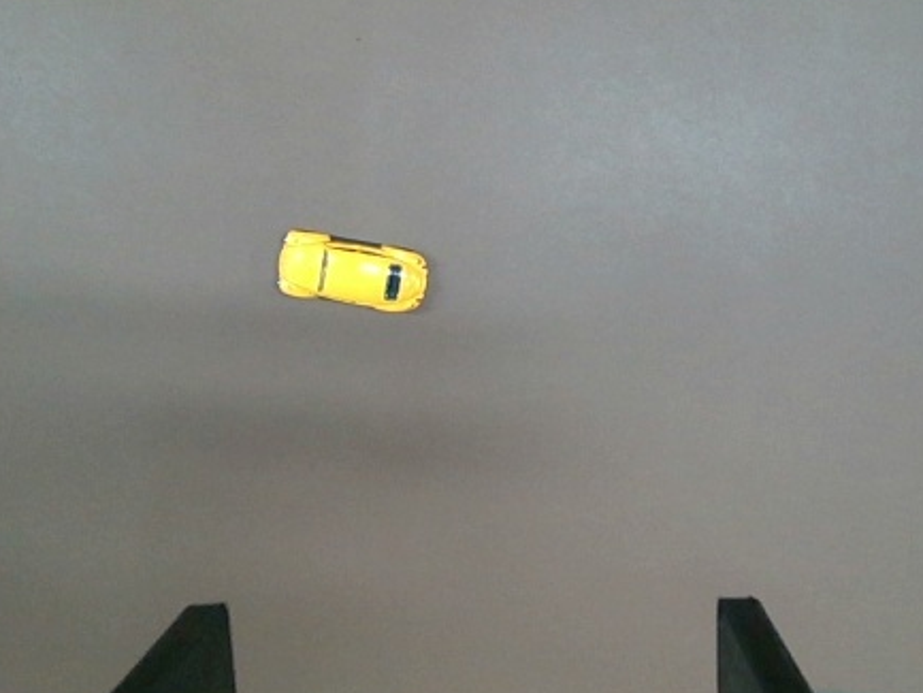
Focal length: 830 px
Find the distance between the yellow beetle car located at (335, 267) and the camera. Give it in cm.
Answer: approximately 56.9 cm
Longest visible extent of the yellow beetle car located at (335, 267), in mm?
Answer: approximately 104 mm
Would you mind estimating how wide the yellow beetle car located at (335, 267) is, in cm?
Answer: approximately 4.3 cm
